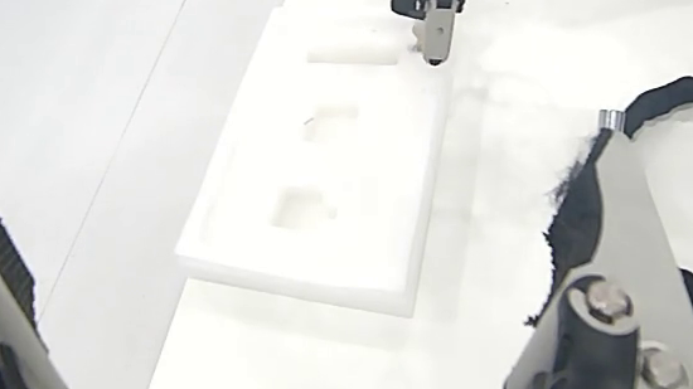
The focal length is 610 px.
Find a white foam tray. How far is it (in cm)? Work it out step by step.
Position in the image: (320, 176)
Edge pixels: (221, 135), (434, 173)
Size in pixels = √((434 - 221)² + (173 - 135)²) = 216 px
Actual size ≈ 20.4 cm
Distance from the camera = focal length · actual size / size in pixels = 610 · 20.4 / 216 = 57.6 cm
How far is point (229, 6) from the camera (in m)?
1.742
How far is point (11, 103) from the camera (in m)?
1.786
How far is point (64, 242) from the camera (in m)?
1.410
